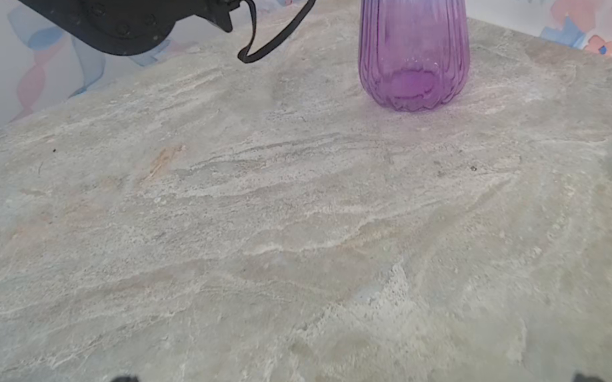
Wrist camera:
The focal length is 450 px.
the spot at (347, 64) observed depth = 49.6 cm
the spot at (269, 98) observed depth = 46.8 cm
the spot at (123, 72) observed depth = 61.5 cm
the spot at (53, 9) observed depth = 21.8 cm
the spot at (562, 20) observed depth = 47.1 cm
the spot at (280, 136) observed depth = 41.5 cm
